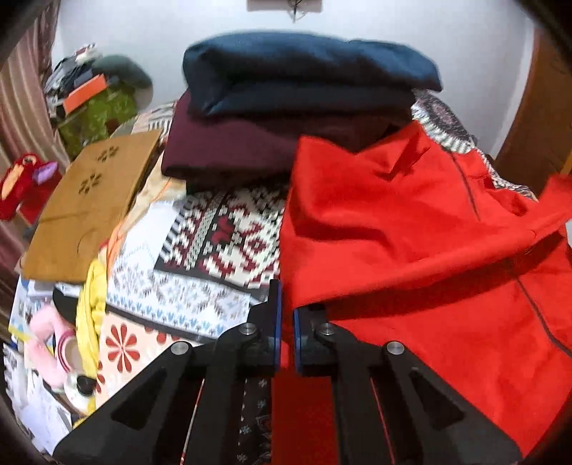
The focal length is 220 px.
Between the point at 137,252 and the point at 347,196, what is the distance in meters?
0.186

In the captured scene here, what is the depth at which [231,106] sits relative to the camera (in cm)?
15.6

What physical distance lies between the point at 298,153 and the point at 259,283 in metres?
0.107

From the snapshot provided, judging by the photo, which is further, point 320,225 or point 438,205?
point 438,205

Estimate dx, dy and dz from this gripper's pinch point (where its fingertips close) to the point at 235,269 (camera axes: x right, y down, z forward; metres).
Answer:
(-0.040, -0.005, 0.038)

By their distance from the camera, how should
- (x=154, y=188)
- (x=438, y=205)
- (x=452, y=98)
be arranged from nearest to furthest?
(x=438, y=205) → (x=154, y=188) → (x=452, y=98)

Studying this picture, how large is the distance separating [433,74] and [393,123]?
0.247 feet

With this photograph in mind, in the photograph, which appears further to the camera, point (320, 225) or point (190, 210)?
point (190, 210)

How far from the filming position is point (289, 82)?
0.151 m

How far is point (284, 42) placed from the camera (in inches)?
4.87

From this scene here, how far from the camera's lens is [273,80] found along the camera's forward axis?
0.487 ft

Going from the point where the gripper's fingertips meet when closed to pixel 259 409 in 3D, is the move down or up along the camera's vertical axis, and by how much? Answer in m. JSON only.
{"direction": "down", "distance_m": 0.082}

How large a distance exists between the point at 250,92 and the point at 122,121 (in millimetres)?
1387

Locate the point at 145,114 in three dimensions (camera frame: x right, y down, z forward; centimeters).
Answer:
(-57.7, -47.8, 66.6)

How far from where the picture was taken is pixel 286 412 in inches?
3.94

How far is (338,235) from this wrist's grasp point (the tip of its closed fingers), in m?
0.063

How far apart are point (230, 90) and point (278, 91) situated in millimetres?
40

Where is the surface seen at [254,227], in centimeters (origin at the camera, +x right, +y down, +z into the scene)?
(-3.0, -0.4, 20.7)

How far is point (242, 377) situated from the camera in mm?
60

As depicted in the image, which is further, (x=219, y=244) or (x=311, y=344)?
(x=219, y=244)

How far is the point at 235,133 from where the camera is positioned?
16.5 centimetres

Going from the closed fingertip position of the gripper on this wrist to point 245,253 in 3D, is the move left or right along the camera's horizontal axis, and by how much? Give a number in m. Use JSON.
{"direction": "left", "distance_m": 0.035}

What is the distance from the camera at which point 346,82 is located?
0.152m

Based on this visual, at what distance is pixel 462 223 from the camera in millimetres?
197

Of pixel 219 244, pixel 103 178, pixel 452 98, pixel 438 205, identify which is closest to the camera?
pixel 219 244

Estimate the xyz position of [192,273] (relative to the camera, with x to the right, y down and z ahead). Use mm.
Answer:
(-72, 32, 155)

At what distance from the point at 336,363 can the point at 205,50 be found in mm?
204
